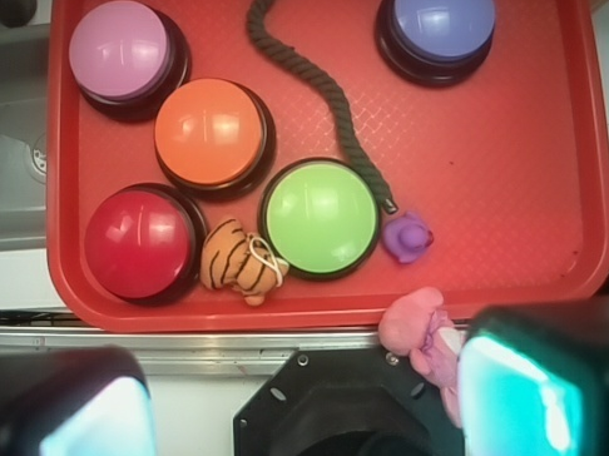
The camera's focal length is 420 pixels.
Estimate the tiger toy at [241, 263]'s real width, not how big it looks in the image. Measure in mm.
57 mm
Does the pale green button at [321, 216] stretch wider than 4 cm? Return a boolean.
true
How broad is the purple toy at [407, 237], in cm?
3.3 cm
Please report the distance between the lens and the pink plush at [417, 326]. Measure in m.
0.270 m
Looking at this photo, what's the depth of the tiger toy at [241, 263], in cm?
27.5 cm
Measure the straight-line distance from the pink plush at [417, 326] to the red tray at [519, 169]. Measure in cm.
14.1 cm
